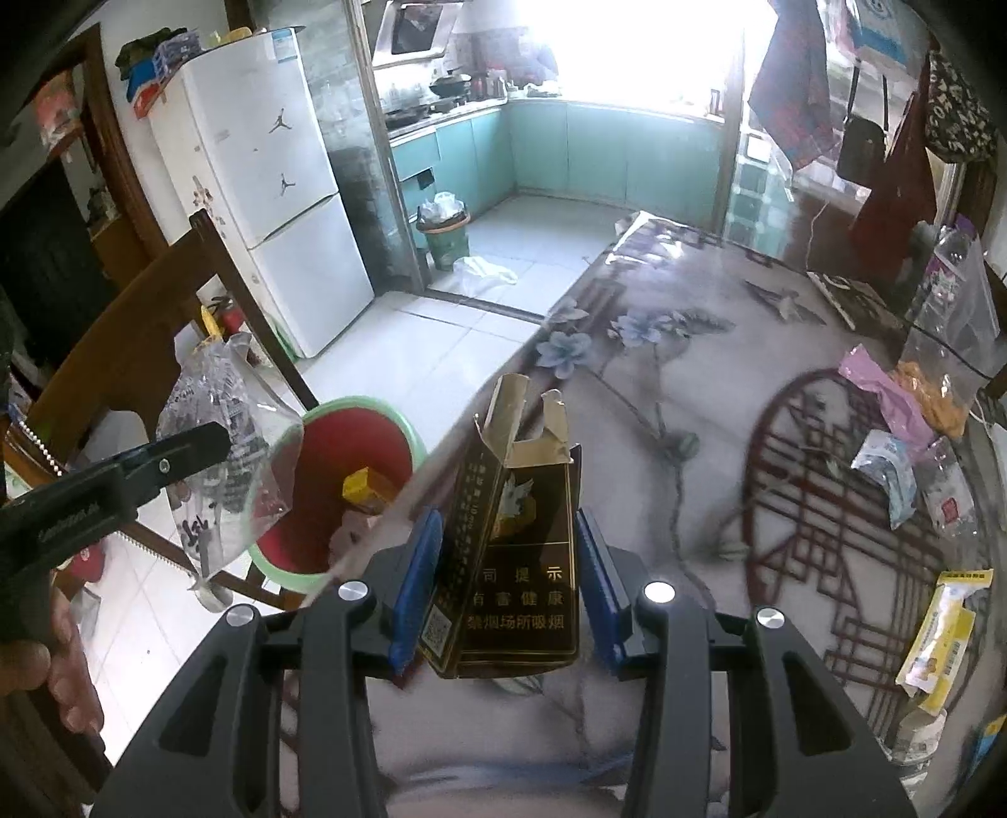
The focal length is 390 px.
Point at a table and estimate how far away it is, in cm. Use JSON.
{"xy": [661, 391], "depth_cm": 33.5}
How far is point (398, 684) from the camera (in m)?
0.208
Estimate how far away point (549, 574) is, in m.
0.094
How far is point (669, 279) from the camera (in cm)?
44.0
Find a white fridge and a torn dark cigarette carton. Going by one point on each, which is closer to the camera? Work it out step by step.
White fridge: at (264, 188), depth ≈ 101.8 cm
Torn dark cigarette carton: at (517, 540), depth ≈ 9.7 cm
Depths: 9.7 < 101.8
Closer to the camera: torn dark cigarette carton
